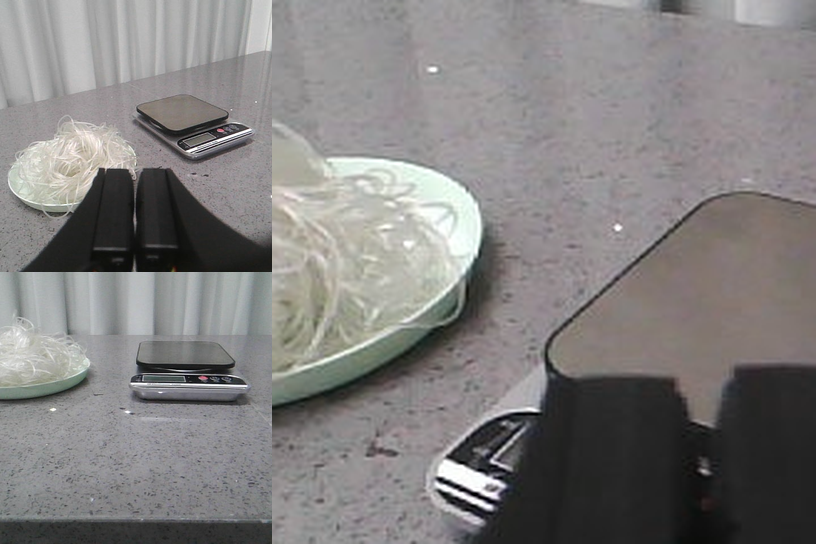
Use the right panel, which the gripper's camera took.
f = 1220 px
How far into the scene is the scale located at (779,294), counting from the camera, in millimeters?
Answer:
461 mm
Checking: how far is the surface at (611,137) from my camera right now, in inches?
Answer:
26.0 in
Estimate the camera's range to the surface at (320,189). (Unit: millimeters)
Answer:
494 mm
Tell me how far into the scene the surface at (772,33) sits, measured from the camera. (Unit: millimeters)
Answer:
769 mm
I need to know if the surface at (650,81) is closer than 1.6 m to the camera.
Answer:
yes
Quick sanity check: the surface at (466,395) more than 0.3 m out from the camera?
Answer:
yes
